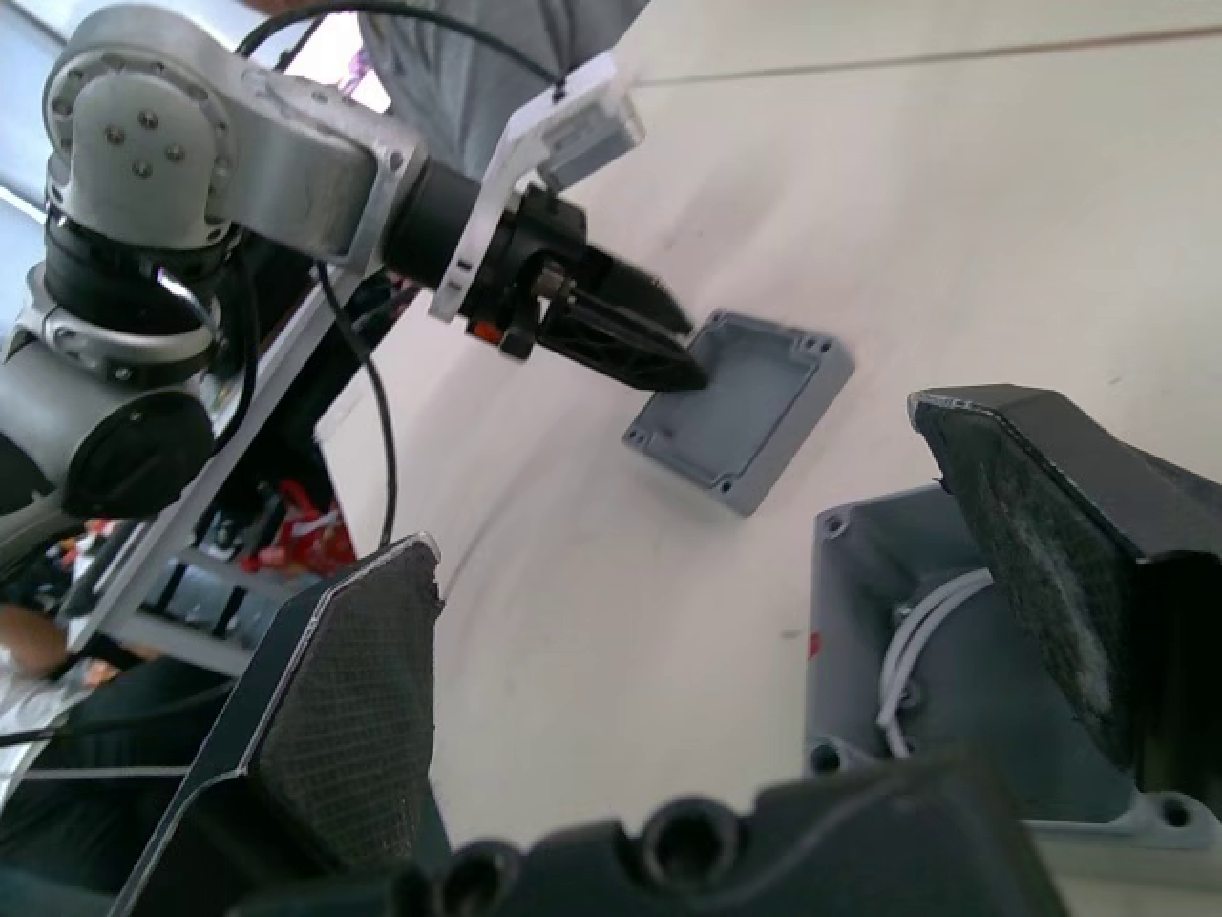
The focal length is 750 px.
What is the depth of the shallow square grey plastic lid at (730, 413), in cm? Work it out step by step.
True size ~ 7.2 cm
Edges: (687, 477), (792, 326)
Apparent size = sqrt((792 - 687)**2 + (477 - 326)**2) = 184 px
Depth = focal length * true size / apparent size = 750 * 7.2 / 184 = 29.3 cm
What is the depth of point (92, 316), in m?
0.282
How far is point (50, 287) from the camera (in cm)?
27.5
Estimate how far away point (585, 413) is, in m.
0.365
